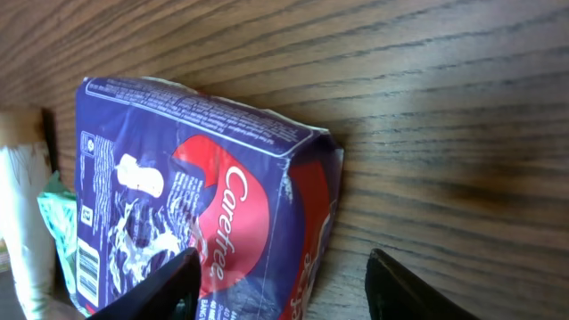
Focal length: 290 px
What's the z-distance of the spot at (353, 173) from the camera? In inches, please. That's 5.2 inches.
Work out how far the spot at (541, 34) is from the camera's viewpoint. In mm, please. Its depth is about 95 millimeters.
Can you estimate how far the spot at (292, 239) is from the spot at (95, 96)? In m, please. approx 0.105 meters
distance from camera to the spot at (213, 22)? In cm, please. Around 15.4 centimeters.
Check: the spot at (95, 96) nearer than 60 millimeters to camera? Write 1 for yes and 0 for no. 0
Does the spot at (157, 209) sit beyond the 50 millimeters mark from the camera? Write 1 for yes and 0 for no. 1
